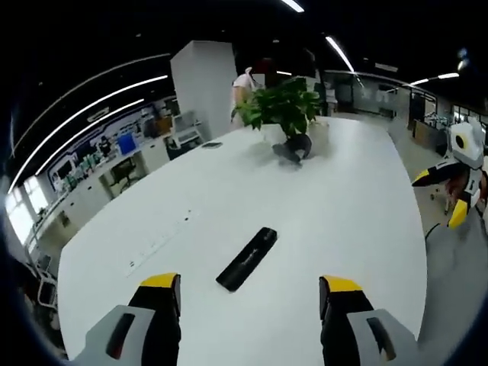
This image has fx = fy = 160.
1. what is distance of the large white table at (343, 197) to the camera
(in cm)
38.0 centimetres
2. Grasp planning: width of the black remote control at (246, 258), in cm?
4.0 centimetres
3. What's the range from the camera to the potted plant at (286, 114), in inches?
21.5 inches
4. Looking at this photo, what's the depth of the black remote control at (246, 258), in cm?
27.6 centimetres
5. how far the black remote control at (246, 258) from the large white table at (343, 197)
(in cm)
29.4 centimetres
